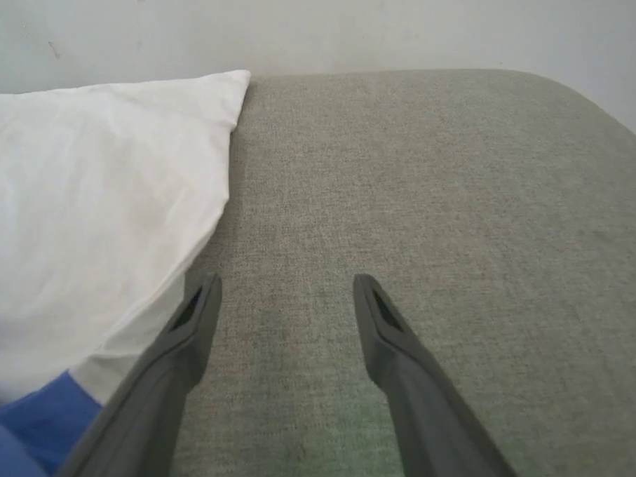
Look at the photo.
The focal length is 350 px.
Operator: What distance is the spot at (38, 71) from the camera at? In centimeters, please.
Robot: 42.5 centimeters.
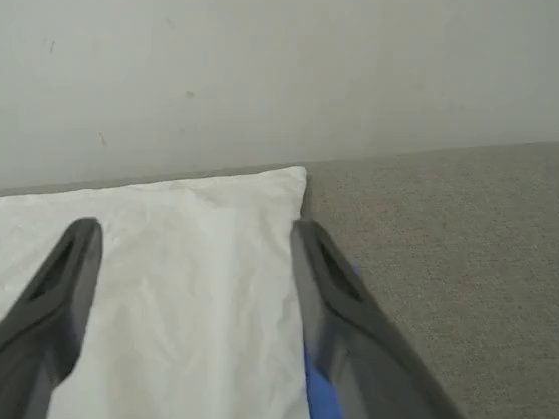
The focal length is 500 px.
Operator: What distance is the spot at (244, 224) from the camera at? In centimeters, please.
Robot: 36.1 centimeters.
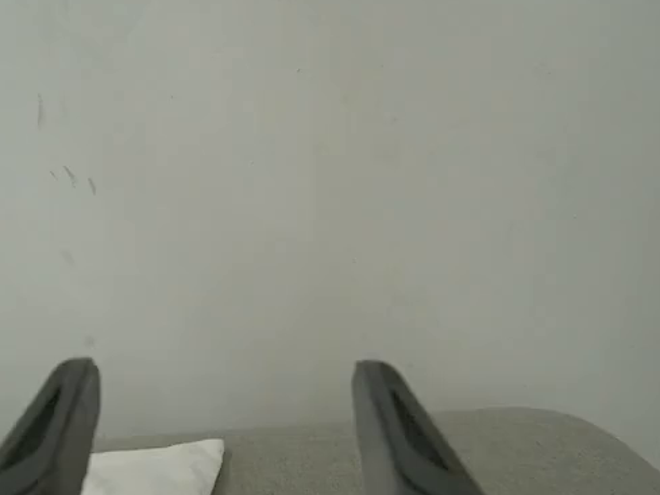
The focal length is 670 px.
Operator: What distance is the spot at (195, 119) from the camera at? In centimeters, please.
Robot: 59.0 centimeters.
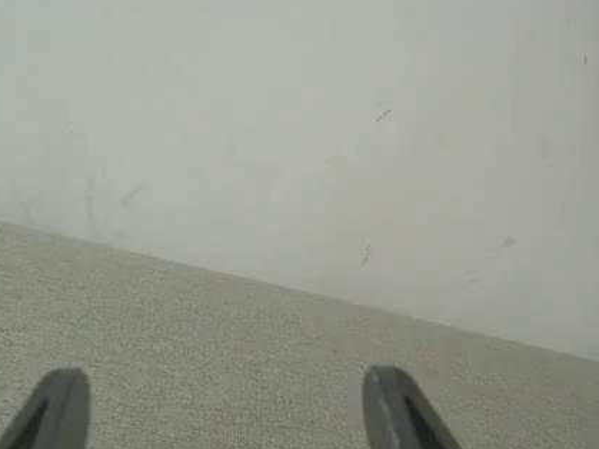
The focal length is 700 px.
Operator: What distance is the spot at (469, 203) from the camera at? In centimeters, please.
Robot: 67.8 centimeters.
